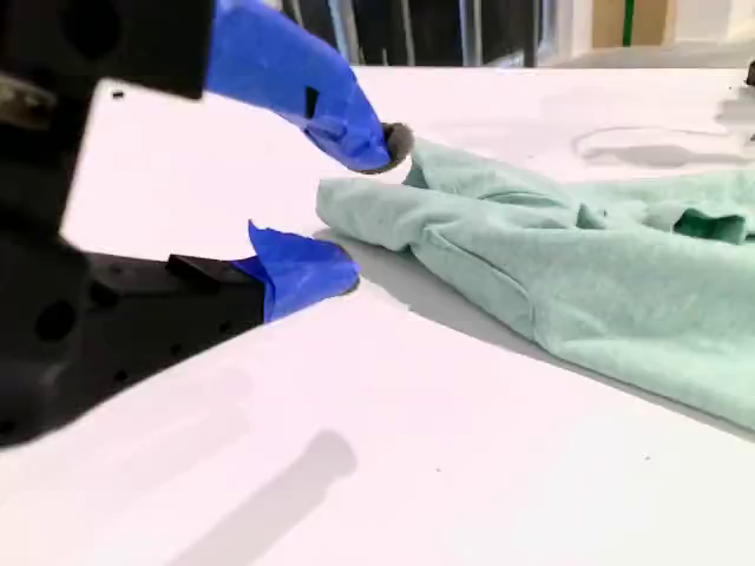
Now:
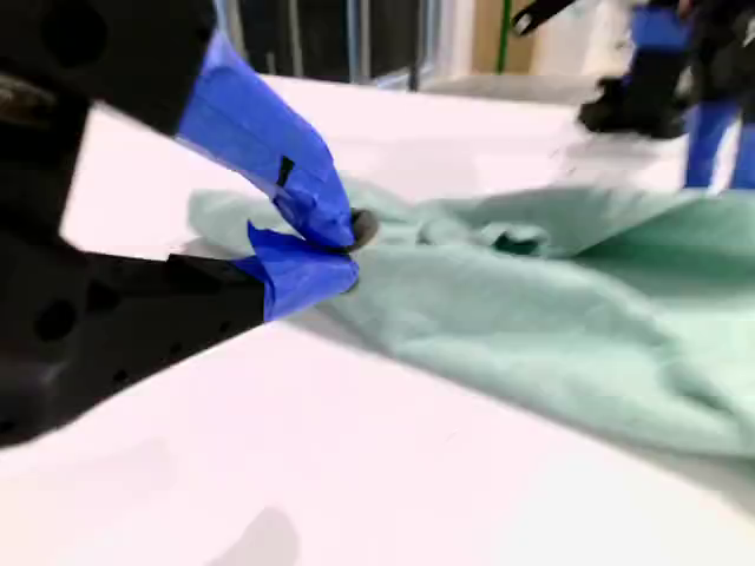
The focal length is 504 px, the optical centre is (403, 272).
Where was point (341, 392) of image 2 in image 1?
[489, 402]
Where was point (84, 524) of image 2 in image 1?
[225, 531]
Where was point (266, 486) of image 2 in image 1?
[408, 511]
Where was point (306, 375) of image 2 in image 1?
[447, 378]
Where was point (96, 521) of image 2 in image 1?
[236, 529]
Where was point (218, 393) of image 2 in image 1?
[355, 392]
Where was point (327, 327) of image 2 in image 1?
[468, 322]
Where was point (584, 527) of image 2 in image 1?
out of view
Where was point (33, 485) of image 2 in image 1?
[181, 480]
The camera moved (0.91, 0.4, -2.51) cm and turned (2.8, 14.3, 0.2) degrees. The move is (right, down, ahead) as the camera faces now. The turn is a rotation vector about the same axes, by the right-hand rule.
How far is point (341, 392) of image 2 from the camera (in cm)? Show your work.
Same point in image 1: (489, 402)
Lens distortion: too large to triangulate
Depth by eye ≈ 17.3 cm
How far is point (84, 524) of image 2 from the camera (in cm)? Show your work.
Same point in image 1: (225, 531)
Lens distortion: too large to triangulate
Depth by eye ≈ 13.1 cm
